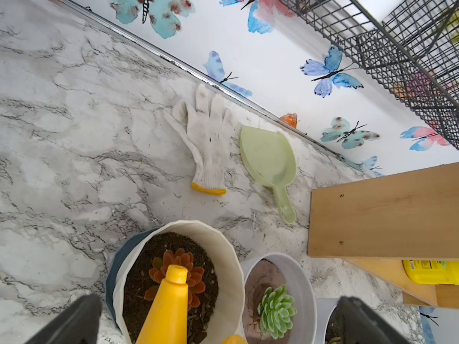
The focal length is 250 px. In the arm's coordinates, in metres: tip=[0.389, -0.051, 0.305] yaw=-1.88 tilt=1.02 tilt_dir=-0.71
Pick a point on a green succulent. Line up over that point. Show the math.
Green succulent: pixel (275, 310)
Spot straight below the gripper: (118, 298)
Offset right in the picture ≈ 0.198 m
Offset up in the picture ≈ -0.016 m
Picture right, in the arm's axes = (cos(yaw), sin(yaw)) = (cos(-1.88), sin(-1.88)) = (-0.304, -0.953)
Picture up, in the arm's axes = (-sin(yaw), cos(yaw)) = (0.953, -0.304)
Move = offset right × picture right + offset up × picture up = 0.198 × (-0.304, -0.953) + (-0.016) × (0.953, -0.304) = (-0.075, -0.184) m
New position = tip + move = (0.389, -0.051) + (-0.075, -0.184) = (0.314, -0.235) m
Distance to move = √((-0.075)² + (-0.184)²) = 0.199 m
Lined up already (within 0.02 m)? 0.199 ≥ 0.02, so no
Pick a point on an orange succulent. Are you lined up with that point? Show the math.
Orange succulent: pixel (157, 271)
Spot straight below the gripper: (118, 298)
Offset right in the picture ≈ 0.043 m
Offset up in the picture ≈ 0.024 m
Picture right, in the arm's axes = (cos(yaw), sin(yaw)) = (cos(-1.88), sin(-1.88)) = (-0.304, -0.953)
Picture up, in the arm's axes = (-sin(yaw), cos(yaw)) = (0.953, -0.304)
Move = offset right × picture right + offset up × picture up = 0.043 × (-0.304, -0.953) + 0.024 × (0.953, -0.304) = (0.010, -0.048) m
New position = tip + move = (0.389, -0.051) + (0.010, -0.048) = (0.399, -0.099) m
Distance to move = √(0.010² + (-0.048)²) = 0.049 m
Lined up (within 0.02 m)? 0.049 ≥ 0.02, so no
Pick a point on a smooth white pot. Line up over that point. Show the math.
Smooth white pot: pixel (303, 286)
Spot straight below the gripper: (118, 298)
Offset right in the picture ≈ 0.259 m
Offset up in the picture ≈ 0.009 m
Picture right, in the arm's axes = (cos(yaw), sin(yaw)) = (cos(-1.88), sin(-1.88)) = (-0.304, -0.953)
Picture up, in the arm's axes = (-sin(yaw), cos(yaw)) = (0.953, -0.304)
Move = offset right × picture right + offset up × picture up = 0.259 × (-0.304, -0.953) + 0.009 × (0.953, -0.304) = (-0.070, -0.250) m
New position = tip + move = (0.389, -0.051) + (-0.070, -0.250) = (0.319, -0.301) m
Distance to move = √((-0.070)² + (-0.250)²) = 0.260 m
Lined up already (within 0.02 m)? 0.260 ≥ 0.02, so no
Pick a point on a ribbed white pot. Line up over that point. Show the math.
Ribbed white pot: pixel (228, 259)
Spot straight below the gripper: (118, 298)
Offset right in the picture ≈ 0.126 m
Offset up in the picture ≈ 0.038 m
Picture right, in the arm's axes = (cos(yaw), sin(yaw)) = (cos(-1.88), sin(-1.88)) = (-0.304, -0.953)
Picture up, in the arm's axes = (-sin(yaw), cos(yaw)) = (0.953, -0.304)
Move = offset right × picture right + offset up × picture up = 0.126 × (-0.304, -0.953) + 0.038 × (0.953, -0.304) = (-0.002, -0.132) m
New position = tip + move = (0.389, -0.051) + (-0.002, -0.132) = (0.387, -0.183) m
Distance to move = √((-0.002)² + (-0.132)²) = 0.132 m
Lined up already (within 0.02 m)? 0.132 ≥ 0.02, so no
